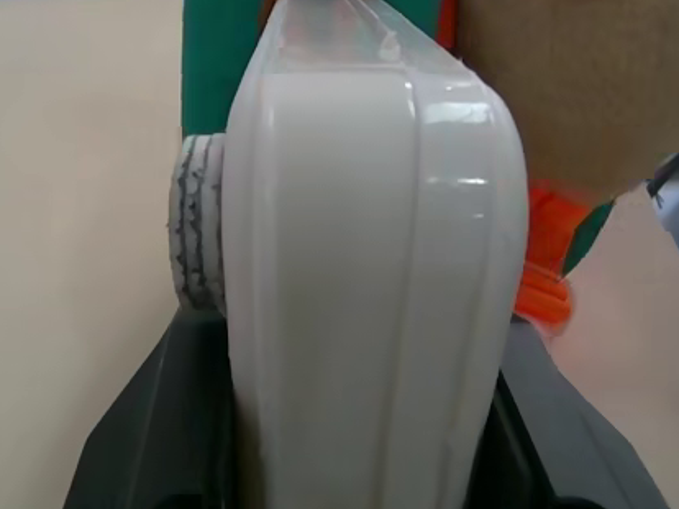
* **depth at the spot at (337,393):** 5.8 cm
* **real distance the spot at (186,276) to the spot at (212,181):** 1.1 cm
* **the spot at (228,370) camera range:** 6.6 cm
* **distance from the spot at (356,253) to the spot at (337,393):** 1.3 cm
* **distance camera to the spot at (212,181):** 7.0 cm
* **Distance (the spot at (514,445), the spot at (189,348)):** 3.4 cm
